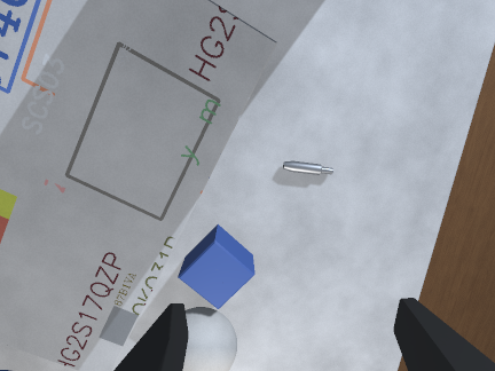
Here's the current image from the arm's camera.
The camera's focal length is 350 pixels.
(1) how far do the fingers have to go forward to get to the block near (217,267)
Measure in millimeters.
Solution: 132 millimeters
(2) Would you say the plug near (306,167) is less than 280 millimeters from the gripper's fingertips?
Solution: yes
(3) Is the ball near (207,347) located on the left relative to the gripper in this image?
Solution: yes
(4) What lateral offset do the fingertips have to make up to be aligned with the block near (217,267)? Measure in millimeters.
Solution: left: 43 millimeters
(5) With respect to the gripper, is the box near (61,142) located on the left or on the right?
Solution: left
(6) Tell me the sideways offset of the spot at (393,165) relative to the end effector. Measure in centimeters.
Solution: right: 10.4 centimeters
